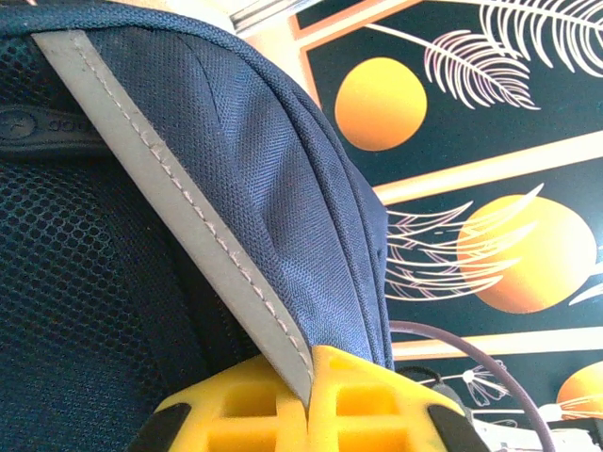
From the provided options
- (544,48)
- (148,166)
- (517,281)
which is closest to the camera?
(148,166)

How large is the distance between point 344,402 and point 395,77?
0.746 m

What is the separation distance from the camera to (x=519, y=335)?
73.5cm

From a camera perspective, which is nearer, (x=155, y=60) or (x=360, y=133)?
(x=155, y=60)

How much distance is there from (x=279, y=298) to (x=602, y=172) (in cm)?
76.1

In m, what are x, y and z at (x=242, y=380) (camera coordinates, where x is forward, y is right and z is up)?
(0.072, -0.011, -0.030)

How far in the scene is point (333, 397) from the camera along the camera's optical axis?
66 millimetres

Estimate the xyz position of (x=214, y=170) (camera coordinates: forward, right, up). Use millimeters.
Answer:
(80, -18, 12)

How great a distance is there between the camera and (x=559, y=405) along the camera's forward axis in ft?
2.417

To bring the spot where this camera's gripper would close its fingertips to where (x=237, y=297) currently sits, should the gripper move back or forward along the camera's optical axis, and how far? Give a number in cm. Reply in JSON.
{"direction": "back", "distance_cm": 2.3}

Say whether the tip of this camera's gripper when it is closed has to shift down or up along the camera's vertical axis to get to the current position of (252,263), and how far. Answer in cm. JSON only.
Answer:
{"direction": "up", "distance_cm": 2.7}

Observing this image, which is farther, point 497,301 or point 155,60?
point 497,301

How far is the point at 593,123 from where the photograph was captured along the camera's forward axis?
0.613m

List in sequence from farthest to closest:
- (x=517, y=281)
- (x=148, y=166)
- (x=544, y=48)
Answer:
(x=517, y=281), (x=544, y=48), (x=148, y=166)

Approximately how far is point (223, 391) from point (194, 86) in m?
0.068

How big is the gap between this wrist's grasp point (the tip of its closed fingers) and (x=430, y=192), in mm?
705

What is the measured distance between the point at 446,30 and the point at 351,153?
0.278 m

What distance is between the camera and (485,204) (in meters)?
0.706

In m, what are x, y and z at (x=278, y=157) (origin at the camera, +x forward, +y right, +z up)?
(0.108, -0.006, 0.020)

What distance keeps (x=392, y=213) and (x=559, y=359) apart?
427 mm

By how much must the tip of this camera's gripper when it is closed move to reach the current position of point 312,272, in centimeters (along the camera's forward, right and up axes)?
(0.7, 0.2, 2.2)

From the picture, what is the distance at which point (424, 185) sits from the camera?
0.742 metres

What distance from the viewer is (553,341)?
0.713 m

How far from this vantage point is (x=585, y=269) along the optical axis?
0.665m

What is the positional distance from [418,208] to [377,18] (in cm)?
37.7

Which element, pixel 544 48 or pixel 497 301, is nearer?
pixel 544 48

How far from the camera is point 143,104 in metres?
0.079
